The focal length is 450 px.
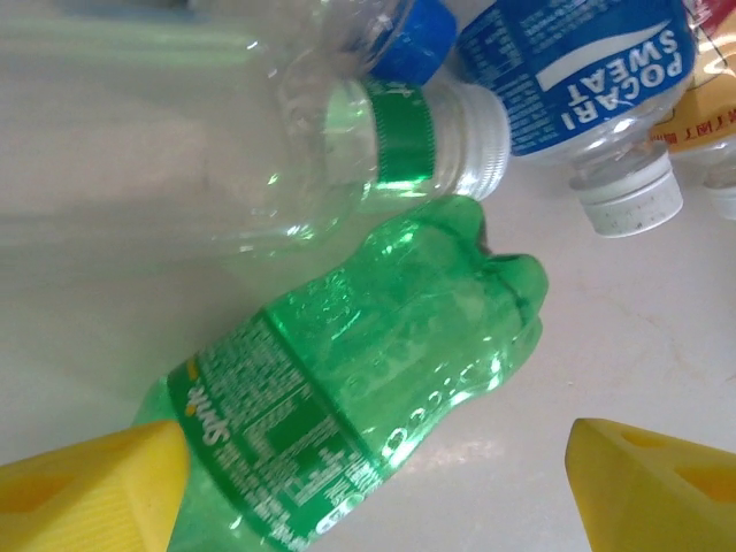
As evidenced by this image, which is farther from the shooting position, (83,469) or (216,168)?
(216,168)

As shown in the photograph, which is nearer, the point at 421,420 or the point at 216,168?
the point at 421,420

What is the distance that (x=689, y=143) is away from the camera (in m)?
0.175

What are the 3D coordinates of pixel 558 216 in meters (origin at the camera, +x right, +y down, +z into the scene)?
(0.081, -0.025, 0.192)

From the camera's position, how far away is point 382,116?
0.122 m

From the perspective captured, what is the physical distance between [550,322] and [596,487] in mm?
119

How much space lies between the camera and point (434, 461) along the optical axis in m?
0.181

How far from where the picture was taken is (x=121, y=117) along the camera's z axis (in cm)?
14.0

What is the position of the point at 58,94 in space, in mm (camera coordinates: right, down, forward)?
(-93, -54, 135)

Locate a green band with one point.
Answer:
(384, 150)

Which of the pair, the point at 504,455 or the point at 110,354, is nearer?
the point at 110,354

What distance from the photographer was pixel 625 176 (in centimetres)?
15.1

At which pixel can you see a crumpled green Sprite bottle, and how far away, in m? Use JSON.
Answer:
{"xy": [345, 403], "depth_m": 0.108}

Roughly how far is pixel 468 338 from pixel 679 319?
6.06 inches

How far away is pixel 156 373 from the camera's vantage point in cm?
14.7

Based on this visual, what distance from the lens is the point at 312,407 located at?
0.106 m

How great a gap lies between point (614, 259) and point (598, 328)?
0.032 m

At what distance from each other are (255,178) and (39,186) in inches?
2.51

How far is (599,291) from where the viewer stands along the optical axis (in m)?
0.201
